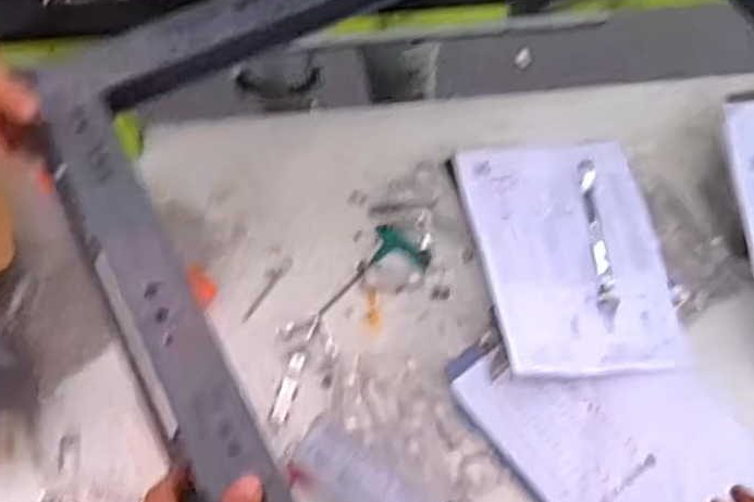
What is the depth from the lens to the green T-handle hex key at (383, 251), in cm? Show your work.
Edges: (390, 224), (312, 333)
True size parallel to the image plane ≈ 15.3 cm
Apparent size = √((390 - 312)² + (333 - 224)²) = 134 px
Focal length ≈ 810 px
Depth = focal length × true size / apparent size = 810 × 15.3 / 134 = 92.5 cm
